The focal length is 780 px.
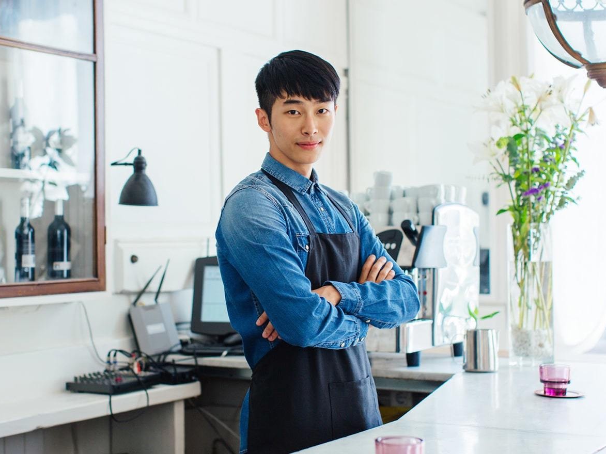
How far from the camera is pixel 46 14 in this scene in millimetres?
2620

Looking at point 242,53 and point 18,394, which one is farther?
point 242,53

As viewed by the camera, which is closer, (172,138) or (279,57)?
(279,57)

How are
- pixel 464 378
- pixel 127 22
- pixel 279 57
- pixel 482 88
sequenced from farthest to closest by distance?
pixel 482 88, pixel 127 22, pixel 464 378, pixel 279 57

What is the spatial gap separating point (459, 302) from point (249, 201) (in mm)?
1327

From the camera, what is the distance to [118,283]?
312 cm

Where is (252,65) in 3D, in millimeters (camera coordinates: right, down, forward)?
(-245, -783, 3781)

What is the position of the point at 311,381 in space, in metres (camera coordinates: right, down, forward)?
(0.02, 0.36, 1.84)

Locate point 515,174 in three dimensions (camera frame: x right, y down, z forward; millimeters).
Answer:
(721, -178, 2683)

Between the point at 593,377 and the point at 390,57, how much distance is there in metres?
2.40

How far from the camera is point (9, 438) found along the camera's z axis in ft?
8.92

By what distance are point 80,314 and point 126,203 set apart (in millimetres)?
467

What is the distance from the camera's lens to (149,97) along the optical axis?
330 centimetres

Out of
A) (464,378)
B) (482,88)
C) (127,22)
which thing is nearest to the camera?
(464,378)

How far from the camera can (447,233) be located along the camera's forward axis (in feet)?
9.38

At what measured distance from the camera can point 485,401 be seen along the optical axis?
203 centimetres

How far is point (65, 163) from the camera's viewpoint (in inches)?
106

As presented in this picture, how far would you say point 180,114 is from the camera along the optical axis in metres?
3.43

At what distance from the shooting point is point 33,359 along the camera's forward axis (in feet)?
9.06

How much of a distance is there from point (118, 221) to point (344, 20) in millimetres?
1936

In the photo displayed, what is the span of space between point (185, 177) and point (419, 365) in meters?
1.34

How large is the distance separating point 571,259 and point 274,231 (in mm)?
2201

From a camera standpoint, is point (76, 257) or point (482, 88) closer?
point (76, 257)
